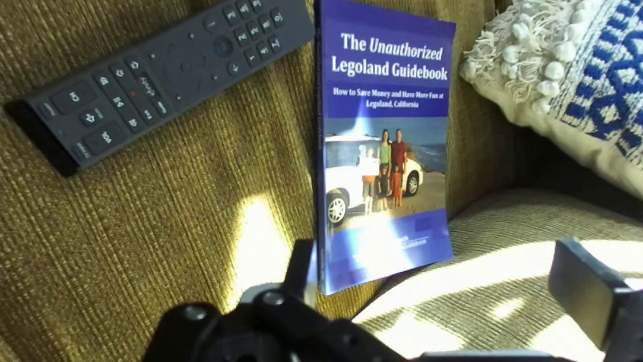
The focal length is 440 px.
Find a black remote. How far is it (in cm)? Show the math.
Position in the image: (161, 81)
Edge pixels: (33, 142), (307, 11)
Span in pixels = √((307 - 33)² + (142 - 11)²) = 304 px
Actual span ≈ 18.2 cm
Distance = focal length · actual span / span in pixels = 440 · 18.2 / 304 = 26.3 cm
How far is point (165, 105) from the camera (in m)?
0.25
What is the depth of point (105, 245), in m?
0.26
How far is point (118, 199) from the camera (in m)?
0.26
